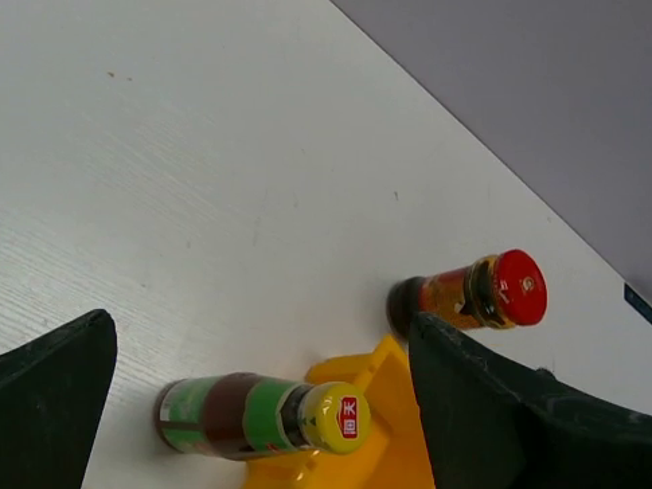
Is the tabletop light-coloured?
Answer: Yes, the tabletop is light-coloured.
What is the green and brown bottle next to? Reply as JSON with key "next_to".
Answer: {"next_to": "yellow container"}
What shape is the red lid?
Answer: The red lid is round.
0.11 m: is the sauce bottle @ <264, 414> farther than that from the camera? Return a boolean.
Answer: True
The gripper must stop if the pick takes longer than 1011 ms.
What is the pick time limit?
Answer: The pick time limit is 1011 ms.
